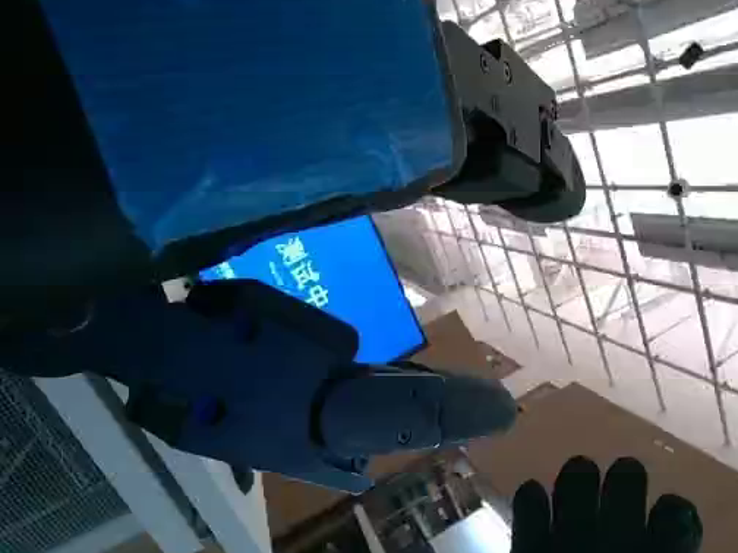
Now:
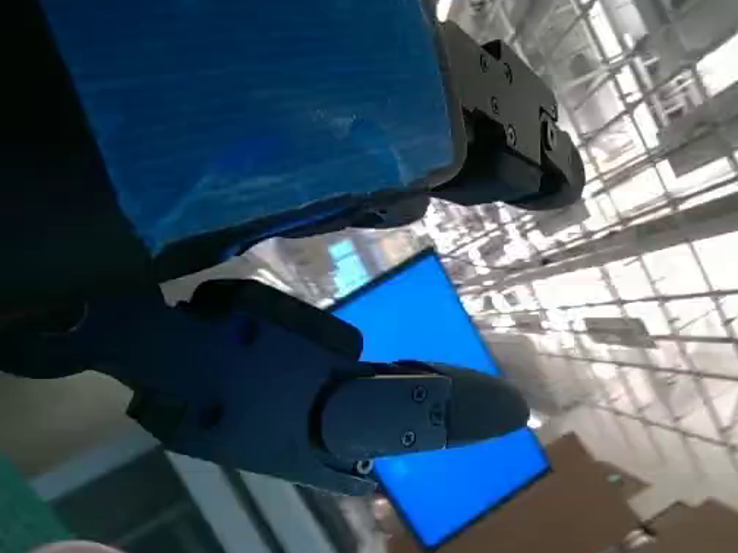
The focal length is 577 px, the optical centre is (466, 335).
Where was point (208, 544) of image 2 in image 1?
[41, 405]
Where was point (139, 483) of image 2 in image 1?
out of view
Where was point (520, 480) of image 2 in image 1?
[395, 354]
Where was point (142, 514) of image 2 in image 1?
out of view
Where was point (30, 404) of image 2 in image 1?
out of view
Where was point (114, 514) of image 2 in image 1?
out of view
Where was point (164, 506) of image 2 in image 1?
out of view
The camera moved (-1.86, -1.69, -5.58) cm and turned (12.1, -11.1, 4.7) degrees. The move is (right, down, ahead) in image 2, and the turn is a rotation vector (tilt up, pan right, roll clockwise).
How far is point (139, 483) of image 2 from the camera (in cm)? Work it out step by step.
In image 1: out of view, so can't triangulate
Estimated depth ≈ 113.8 cm
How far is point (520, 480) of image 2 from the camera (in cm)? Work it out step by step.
In image 1: (395, 354)
Lens distortion: small
Corrected for the turn = (395, 354) rotated by (-12.1, 11.1, -4.7) degrees = (514, 480)
Parallax in x = 514 - 520 = -6 px, too small to triangulate
Estimated depth ≈ 124.3 cm
